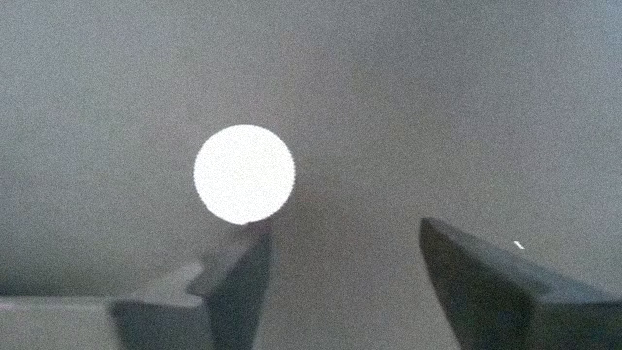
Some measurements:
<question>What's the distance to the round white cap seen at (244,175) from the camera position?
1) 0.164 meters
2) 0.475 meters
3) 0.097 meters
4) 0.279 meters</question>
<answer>3</answer>
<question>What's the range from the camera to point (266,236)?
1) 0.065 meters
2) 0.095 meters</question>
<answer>2</answer>
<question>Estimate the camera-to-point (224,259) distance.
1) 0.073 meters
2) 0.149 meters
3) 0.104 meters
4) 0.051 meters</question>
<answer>1</answer>
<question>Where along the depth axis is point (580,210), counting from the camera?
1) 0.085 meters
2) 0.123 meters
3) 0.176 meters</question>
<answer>3</answer>
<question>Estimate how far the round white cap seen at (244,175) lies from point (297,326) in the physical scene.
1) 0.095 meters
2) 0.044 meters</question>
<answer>1</answer>
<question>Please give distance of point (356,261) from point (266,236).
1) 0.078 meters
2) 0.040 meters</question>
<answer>1</answer>
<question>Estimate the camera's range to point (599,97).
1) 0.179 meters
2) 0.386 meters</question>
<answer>1</answer>
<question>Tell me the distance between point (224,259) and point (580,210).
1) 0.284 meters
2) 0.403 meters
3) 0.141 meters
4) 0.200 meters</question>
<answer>4</answer>
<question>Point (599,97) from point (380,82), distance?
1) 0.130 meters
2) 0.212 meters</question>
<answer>1</answer>
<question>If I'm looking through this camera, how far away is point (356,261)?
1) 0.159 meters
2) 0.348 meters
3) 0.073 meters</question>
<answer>1</answer>
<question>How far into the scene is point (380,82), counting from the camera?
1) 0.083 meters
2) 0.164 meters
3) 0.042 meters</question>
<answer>2</answer>
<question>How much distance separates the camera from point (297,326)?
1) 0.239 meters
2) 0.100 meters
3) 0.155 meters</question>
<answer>3</answer>
